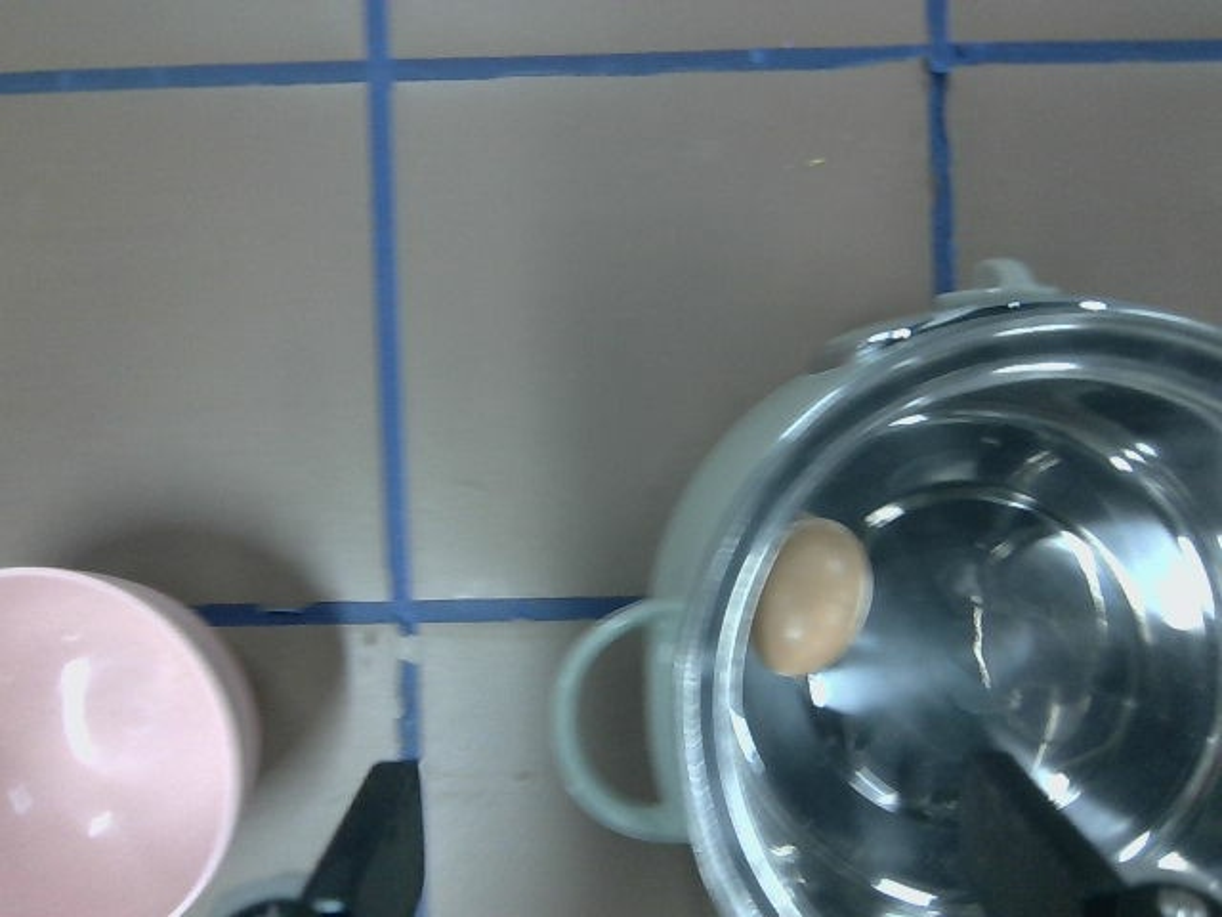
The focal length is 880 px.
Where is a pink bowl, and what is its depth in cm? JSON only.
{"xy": [128, 740], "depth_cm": 39.5}
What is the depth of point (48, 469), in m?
0.428
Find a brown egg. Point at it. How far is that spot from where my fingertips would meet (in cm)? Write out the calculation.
Where the fingertips would meet: pixel (684, 778), depth ≈ 16.0 cm
Brown egg: pixel (812, 606), depth ≈ 33.3 cm
Ahead = object depth - fingertip depth = 33.3 - 16.0 = 17.3 cm
Right of the fingertips ≈ 6.1 cm
Down from the fingertips ≈ -0.2 cm
Distance = √(ahead² + right² + down²) = √(17.3² + 6.1² + (-0.2)²) = 18.3 cm
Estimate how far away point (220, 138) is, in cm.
41.8
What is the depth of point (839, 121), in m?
0.411
